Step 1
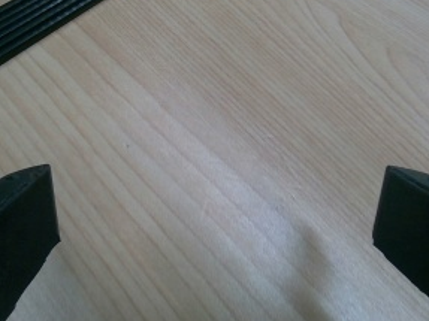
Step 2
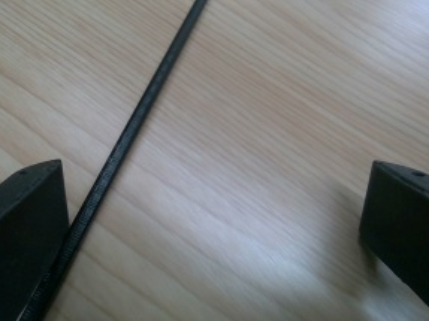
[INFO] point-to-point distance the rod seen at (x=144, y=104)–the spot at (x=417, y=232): 3.4 inches
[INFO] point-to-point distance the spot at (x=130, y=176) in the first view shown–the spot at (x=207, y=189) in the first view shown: 1.3 inches
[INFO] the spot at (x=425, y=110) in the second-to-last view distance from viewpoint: 6.1 inches
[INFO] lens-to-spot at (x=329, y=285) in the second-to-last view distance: 4.8 inches
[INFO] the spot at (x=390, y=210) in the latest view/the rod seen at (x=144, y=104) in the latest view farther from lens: The rod seen at (x=144, y=104) in the latest view
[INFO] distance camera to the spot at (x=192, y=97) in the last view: 4.6 inches
